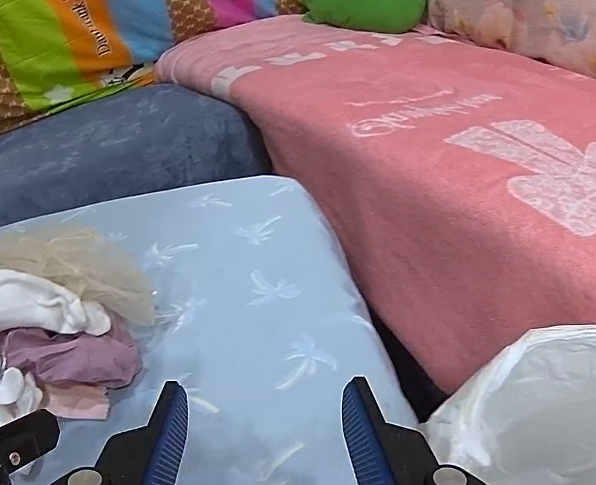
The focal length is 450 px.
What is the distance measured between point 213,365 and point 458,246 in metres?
0.270

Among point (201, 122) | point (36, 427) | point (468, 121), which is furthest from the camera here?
point (201, 122)

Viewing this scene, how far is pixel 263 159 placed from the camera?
2.779ft

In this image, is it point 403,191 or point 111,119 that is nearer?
point 403,191

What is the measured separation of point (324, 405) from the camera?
0.937 ft

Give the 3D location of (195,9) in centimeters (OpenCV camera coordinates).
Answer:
(-24.2, -58.8, 101.3)

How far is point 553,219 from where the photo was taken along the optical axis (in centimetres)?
37.5

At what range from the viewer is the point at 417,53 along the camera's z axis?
34.78 inches

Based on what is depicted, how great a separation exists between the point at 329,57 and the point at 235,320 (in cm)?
65.7

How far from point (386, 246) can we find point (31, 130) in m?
0.811

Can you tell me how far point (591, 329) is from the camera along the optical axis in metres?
0.298

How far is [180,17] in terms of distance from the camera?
3.284 ft

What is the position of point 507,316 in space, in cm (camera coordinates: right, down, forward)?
(20.1, 6.7, 39.9)

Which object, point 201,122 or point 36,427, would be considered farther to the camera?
point 201,122

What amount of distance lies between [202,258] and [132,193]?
1.206 feet

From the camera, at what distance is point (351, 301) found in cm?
36.9

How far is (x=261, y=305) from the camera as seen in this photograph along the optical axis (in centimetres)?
37.0

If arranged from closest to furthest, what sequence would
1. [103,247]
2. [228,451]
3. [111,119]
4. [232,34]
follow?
[228,451], [103,247], [111,119], [232,34]

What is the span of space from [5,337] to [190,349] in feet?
0.462

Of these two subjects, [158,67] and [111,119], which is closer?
[111,119]

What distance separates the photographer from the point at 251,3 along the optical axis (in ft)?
3.587

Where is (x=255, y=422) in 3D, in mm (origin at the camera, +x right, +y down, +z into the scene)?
(-26, 116, 277)

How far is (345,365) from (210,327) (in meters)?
0.112
